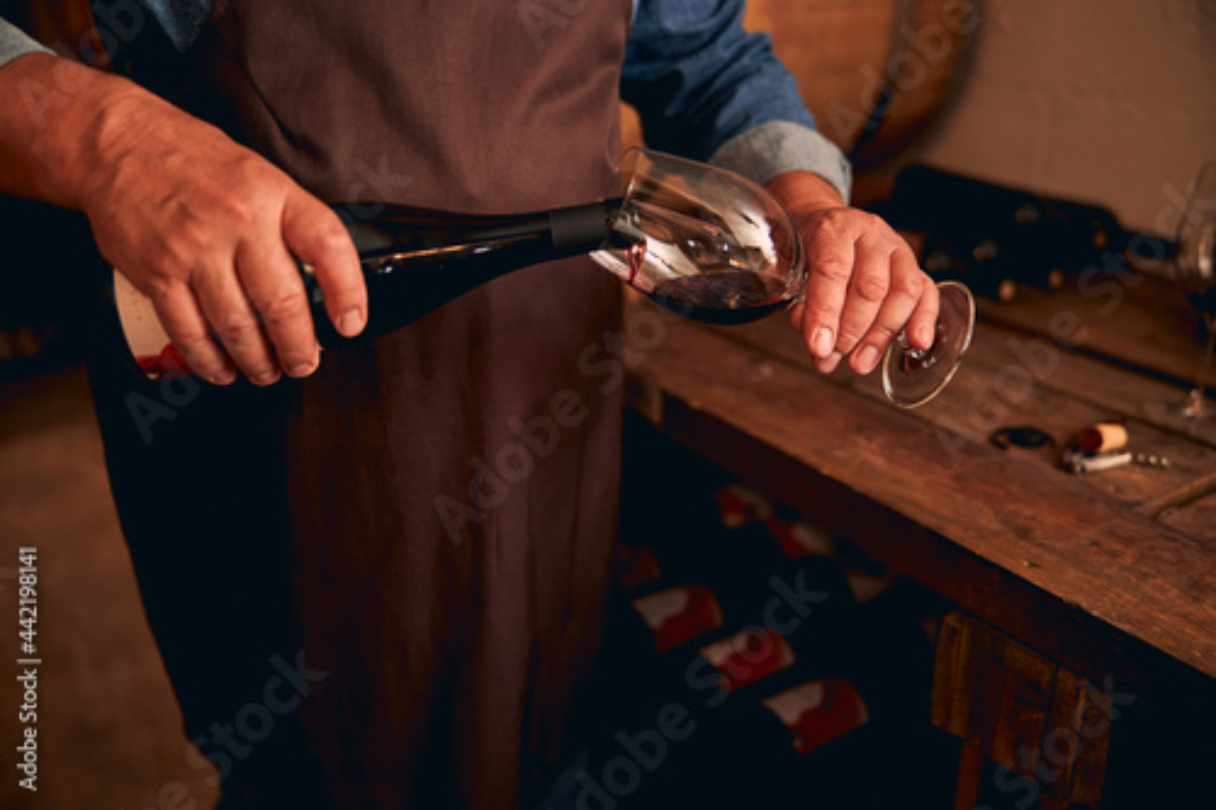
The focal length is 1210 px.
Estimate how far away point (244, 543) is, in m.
0.779
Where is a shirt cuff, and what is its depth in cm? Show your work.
Pixel: (784, 154)
Edges: (718, 147), (852, 169)
Apparent size = sqrt((852 - 718)^2 + (169 - 147)^2) = 136 px
Physical size: about 9.2 cm
Depth = focal length * physical size / apparent size = 1210 * 9.2 / 136 = 81.9 cm
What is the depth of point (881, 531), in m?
0.830
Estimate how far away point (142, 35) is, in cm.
67.2
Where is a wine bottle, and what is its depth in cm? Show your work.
Pixel: (407, 268)
Edges: (125, 332), (616, 215)
Apparent size = sqrt((616 - 125)^2 + (332 - 215)^2) = 505 px
Physical size: about 27.6 cm
Depth = focal length * physical size / apparent size = 1210 * 27.6 / 505 = 66.1 cm
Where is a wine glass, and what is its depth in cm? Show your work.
Pixel: (747, 261)
Edges: (621, 203), (956, 368)
Apparent size = sqrt((956 - 621)^2 + (368 - 203)^2) = 373 px
Physical size: about 21.5 cm
Depth = focal length * physical size / apparent size = 1210 * 21.5 / 373 = 69.7 cm
